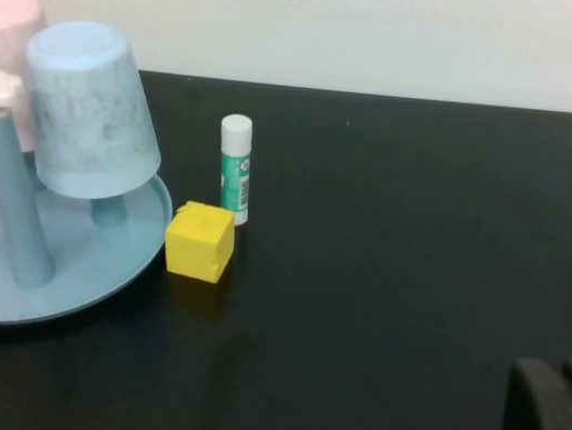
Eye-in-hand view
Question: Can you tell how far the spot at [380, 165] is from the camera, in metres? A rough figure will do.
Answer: Approximately 0.46 m.

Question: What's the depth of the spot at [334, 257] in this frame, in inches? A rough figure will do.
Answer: Approximately 15 in.

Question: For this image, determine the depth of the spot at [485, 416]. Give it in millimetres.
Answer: Approximately 312 mm.

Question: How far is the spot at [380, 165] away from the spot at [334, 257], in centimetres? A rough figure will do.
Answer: Approximately 10 cm.

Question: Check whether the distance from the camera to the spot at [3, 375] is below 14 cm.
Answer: No.

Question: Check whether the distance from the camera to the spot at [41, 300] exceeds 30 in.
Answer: No.

